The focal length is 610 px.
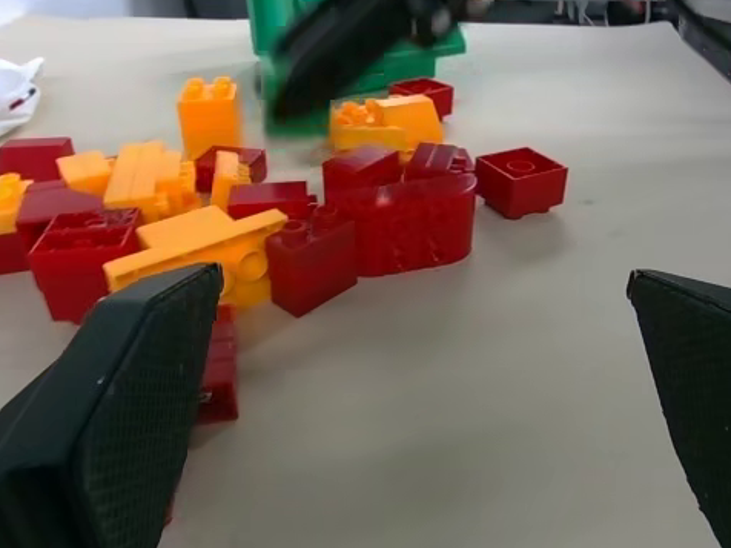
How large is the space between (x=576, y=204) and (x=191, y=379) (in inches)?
10.19

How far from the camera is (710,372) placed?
0.256 feet

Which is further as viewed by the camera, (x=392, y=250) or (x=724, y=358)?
(x=392, y=250)

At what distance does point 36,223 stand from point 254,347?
0.100m

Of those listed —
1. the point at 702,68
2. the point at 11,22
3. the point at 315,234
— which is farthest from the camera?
the point at 11,22

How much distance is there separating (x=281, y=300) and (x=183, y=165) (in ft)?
0.299

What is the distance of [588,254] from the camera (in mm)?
270

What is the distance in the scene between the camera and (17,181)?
0.274m

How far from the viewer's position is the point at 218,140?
36.1 cm

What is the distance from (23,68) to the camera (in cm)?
46.1

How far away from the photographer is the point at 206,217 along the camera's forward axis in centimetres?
23.6

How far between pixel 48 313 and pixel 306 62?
145mm

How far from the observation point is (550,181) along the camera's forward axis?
290 mm

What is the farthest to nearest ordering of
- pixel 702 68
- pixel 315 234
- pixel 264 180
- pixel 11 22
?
1. pixel 11 22
2. pixel 702 68
3. pixel 264 180
4. pixel 315 234

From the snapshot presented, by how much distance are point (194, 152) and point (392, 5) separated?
6.86 inches

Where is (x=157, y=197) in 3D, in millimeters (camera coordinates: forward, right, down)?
(257, -88, -33)

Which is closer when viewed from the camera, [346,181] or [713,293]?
[713,293]

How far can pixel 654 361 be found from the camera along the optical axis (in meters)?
0.095

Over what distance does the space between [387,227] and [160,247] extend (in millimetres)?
88

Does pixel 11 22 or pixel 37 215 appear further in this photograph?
pixel 11 22

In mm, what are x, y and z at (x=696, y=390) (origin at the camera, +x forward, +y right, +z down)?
(81, 45, 16)

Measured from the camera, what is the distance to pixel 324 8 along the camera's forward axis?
260mm

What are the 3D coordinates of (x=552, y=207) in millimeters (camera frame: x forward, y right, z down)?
(304, 95, -34)
